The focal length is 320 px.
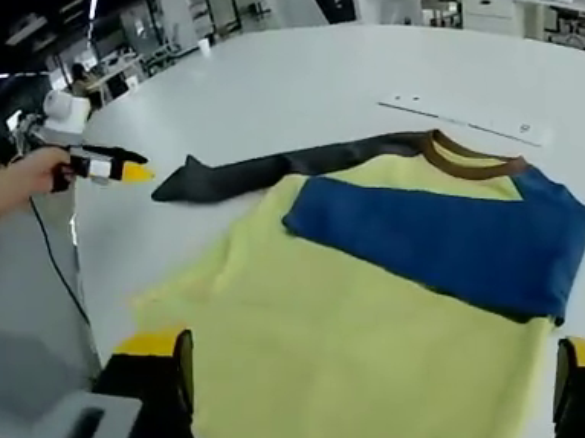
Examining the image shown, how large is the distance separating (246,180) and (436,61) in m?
0.53

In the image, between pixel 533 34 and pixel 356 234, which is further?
pixel 533 34

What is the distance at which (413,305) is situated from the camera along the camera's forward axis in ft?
0.78

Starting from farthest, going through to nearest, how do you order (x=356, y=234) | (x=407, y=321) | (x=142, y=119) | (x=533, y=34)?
(x=533, y=34), (x=142, y=119), (x=356, y=234), (x=407, y=321)

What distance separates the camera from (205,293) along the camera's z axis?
1.053ft

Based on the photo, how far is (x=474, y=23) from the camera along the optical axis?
1.70 metres

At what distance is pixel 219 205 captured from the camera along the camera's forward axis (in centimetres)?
43.5

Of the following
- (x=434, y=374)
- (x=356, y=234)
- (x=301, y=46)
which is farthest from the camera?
(x=301, y=46)

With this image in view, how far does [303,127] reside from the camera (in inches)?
20.96

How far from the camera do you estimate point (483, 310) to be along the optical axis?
21.2 centimetres

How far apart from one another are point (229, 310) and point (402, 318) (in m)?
0.16

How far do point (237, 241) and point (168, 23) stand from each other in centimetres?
614.0

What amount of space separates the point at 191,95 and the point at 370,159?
0.76 m

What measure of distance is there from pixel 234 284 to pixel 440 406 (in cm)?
21.7

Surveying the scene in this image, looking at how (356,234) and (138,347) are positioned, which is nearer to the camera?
(138,347)

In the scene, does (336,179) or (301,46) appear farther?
(301,46)

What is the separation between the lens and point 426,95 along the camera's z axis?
19.80 inches

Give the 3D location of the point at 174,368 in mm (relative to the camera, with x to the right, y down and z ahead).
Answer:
(-37, 43, 84)

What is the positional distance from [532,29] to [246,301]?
298.0cm

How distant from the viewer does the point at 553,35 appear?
8.052ft

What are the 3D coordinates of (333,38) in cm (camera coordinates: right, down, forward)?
(12.1, -63.9, 101.5)

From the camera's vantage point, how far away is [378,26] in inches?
40.78

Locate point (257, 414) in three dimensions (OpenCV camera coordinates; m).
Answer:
(-0.035, 0.149, 0.215)
